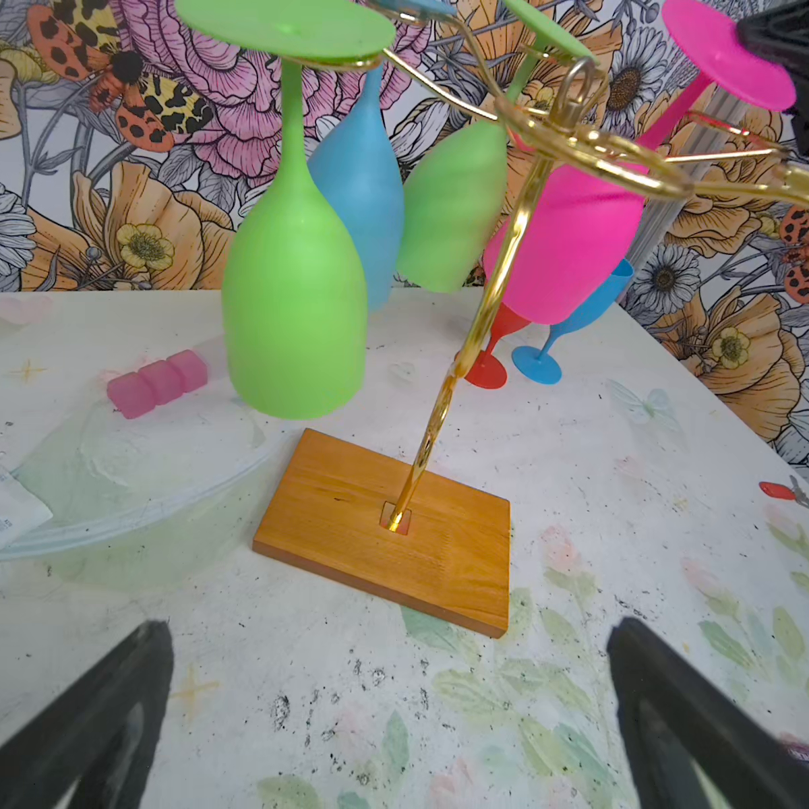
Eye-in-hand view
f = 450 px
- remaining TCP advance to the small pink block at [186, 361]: 36.8 centimetres
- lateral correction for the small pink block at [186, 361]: left
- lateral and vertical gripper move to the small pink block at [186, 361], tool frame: left by 21.4 centimetres; down by 9.7 centimetres
